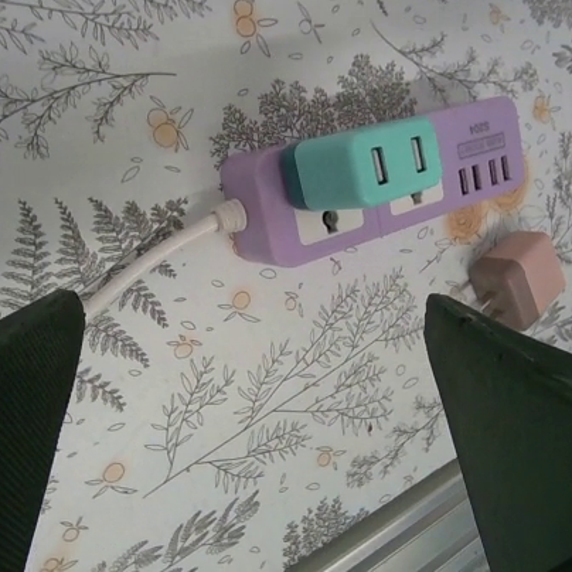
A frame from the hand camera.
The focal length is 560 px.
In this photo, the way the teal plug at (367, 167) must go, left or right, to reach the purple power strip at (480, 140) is right.
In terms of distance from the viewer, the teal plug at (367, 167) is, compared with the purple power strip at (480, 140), closer.
